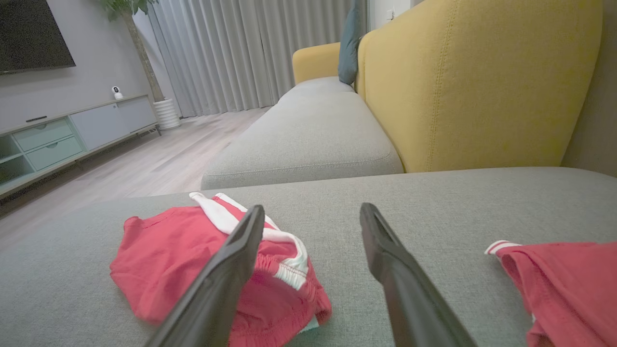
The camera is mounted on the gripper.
- distance camera to point (x=294, y=12): 3.10 m.
- depth at point (x=547, y=123): 0.44 m.
- additional distance point (x=467, y=243) beyond point (x=455, y=289): 0.04 m.
- point (x=240, y=75) camera distance: 3.52 m.
- point-to-point distance point (x=198, y=134)–point (x=547, y=123): 2.87 m.
